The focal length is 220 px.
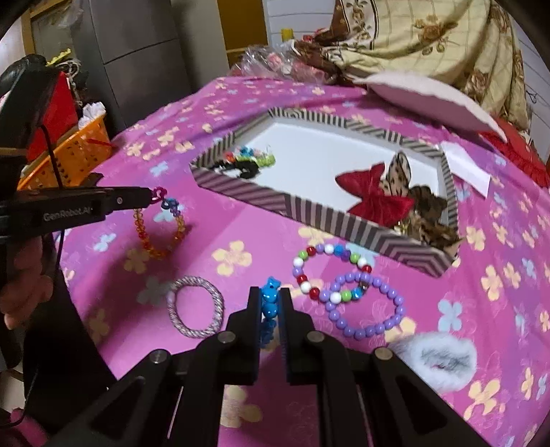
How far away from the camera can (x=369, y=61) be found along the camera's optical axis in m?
0.637

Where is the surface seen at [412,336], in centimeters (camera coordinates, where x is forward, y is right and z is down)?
(11.1, 9.3, 7.3)

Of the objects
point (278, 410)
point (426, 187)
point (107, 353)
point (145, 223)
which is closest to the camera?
point (278, 410)

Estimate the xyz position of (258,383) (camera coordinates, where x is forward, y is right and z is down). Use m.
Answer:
(0.135, -0.011, 0.122)

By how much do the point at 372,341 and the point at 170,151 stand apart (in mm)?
444

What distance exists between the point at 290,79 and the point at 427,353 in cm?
97.1

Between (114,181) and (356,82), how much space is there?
57.8 centimetres

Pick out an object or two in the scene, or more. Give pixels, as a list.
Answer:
- white fluffy scrunchie (440, 358)
- multicolour bead bracelet (329, 268)
- silver ring bracelet (195, 311)
- blue bead bracelet (268, 308)
- purple bead bracelet (365, 308)
- orange basket (71, 150)

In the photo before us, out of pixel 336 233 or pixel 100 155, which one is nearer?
pixel 336 233

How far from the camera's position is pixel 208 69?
1.365 m

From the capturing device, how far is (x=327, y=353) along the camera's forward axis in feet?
0.213

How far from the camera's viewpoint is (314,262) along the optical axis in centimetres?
20.6

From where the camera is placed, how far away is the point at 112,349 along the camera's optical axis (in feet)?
0.486

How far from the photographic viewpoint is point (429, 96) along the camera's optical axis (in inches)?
14.01

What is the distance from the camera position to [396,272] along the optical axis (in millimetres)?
189

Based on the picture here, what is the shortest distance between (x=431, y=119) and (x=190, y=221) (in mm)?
643

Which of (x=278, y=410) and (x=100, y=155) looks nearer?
(x=278, y=410)

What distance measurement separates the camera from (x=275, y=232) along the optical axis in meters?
0.234
